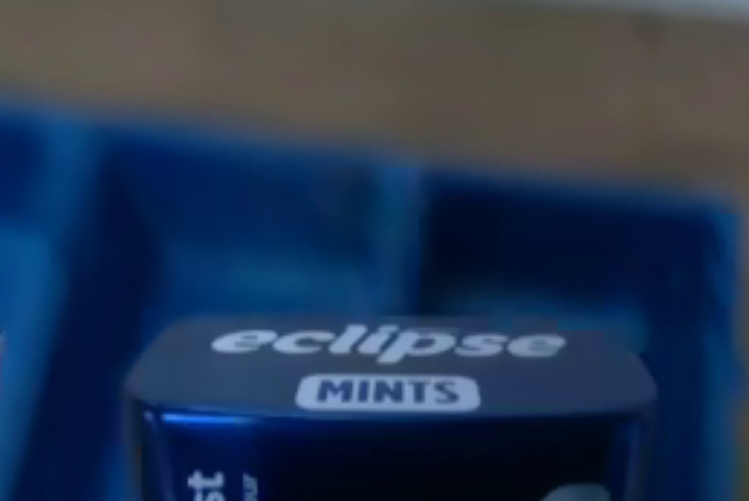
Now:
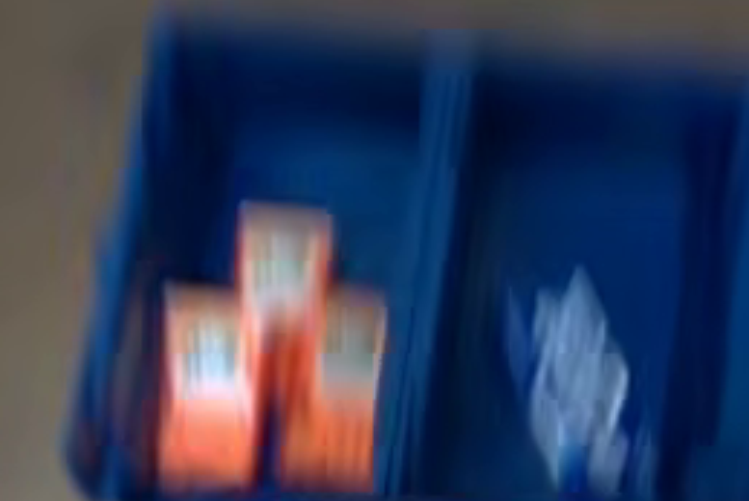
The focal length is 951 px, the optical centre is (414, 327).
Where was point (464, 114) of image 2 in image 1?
[81, 191]
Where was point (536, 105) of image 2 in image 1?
[190, 185]
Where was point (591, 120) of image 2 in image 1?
[254, 201]
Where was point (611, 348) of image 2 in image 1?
hidden
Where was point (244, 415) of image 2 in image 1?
out of view
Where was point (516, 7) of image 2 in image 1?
[220, 86]
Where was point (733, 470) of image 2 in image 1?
out of view
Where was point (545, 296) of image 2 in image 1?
hidden
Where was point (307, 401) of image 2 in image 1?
out of view
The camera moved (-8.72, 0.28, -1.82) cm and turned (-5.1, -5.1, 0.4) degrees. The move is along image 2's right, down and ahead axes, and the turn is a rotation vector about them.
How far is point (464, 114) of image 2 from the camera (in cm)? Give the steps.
In image 1: (81, 191)
Lens distortion: small
Corrected for the turn = (81, 191) rotated by (5.1, 5.1, -0.4) degrees = (168, 110)
Disparity in x = 168 - 464 = -296 px
Pixels from centre = 168 - 414 = -246 px
Depth = (focal length * move right - pixels from centre * move ahead) / disparity = (951 * (-8.72) - (-246) * (-1.82)) / (-296) = (-8292.72 - 447.72) / (-296) = -8740.44 / (-296) = 29.5 cm
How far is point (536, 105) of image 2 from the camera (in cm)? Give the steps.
In image 1: (190, 185)
Lens distortion: small
Corrected for the turn = (190, 185) rotated by (5.1, 5.1, -0.4) degrees = (273, 101)
Disparity in x = 273 - 536 = -263 px
Pixels from centre = 273 - 414 = -141 px
Depth = (focal length * move right - pixels from centre * move ahead) / disparity = (951 * (-8.72) - (-141) * (-1.82)) / (-263) = (-8292.72 - 256.62) / (-263) = -8549.34 / (-263) = 32.5 cm
